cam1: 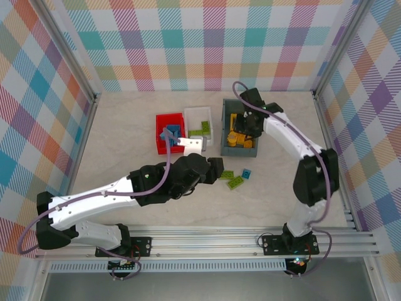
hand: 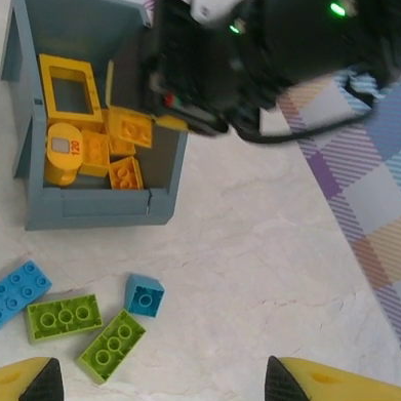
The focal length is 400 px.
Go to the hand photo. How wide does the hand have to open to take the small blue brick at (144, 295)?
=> I'd say 1.5in.
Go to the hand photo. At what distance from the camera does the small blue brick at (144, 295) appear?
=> Roughly 15.8in from the viewpoint.
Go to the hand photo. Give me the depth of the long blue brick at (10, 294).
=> 13.8in, roughly.
